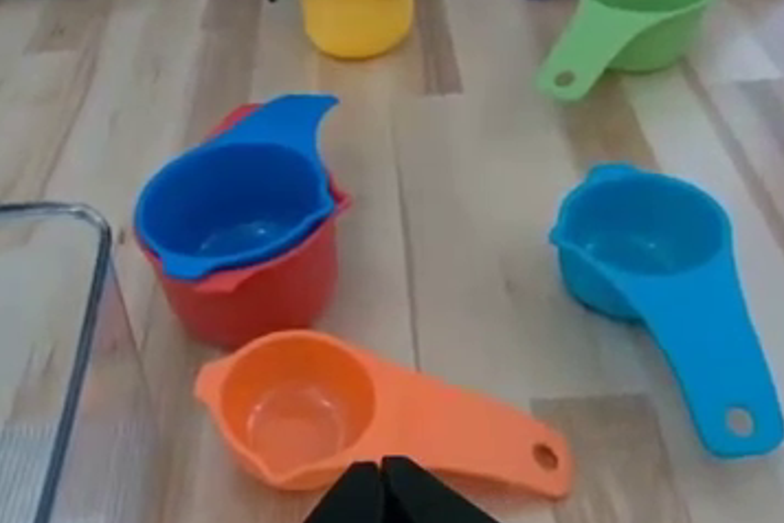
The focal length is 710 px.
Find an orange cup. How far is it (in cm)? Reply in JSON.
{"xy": [319, 409], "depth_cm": 27.9}
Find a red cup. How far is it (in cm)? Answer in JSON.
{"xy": [262, 299], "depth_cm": 28.2}
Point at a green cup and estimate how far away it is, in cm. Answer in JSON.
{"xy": [633, 29], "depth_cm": 37.4}
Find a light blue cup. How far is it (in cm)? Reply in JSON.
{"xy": [642, 234], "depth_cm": 31.1}
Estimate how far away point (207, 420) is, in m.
0.29
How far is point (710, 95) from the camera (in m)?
0.39
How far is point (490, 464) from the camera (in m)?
0.24
